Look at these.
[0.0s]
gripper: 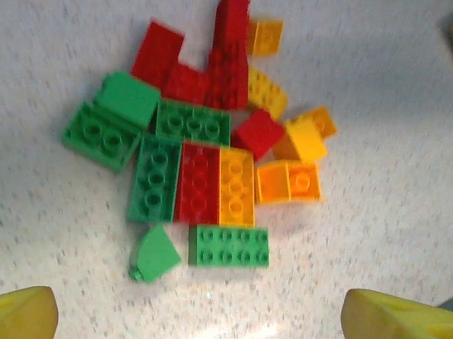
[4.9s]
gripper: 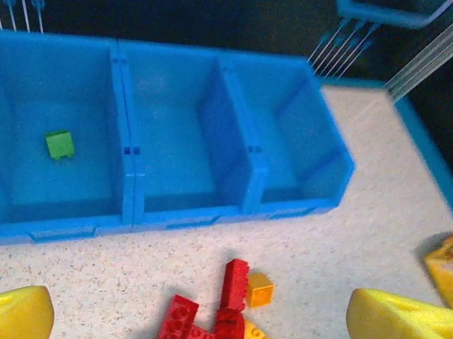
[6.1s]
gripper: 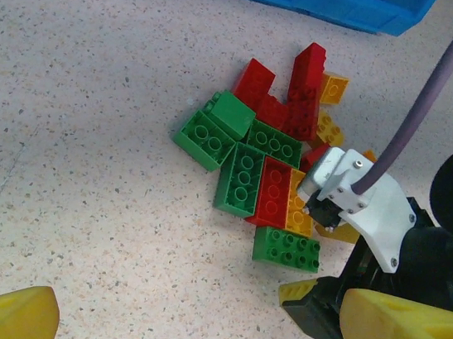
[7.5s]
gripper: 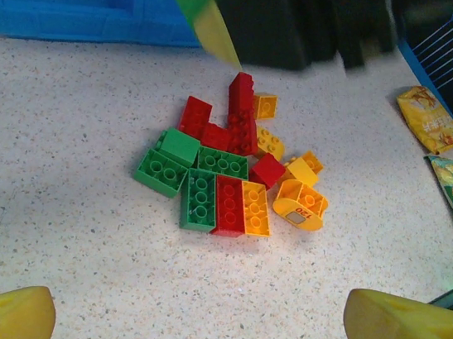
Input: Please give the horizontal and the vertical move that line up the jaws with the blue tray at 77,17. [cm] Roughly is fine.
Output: 13 to the left, 8 up
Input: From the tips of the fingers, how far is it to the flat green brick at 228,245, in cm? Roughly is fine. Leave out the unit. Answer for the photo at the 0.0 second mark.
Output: 16
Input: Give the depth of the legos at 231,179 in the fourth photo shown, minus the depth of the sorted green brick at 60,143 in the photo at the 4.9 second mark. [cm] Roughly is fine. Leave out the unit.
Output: -6
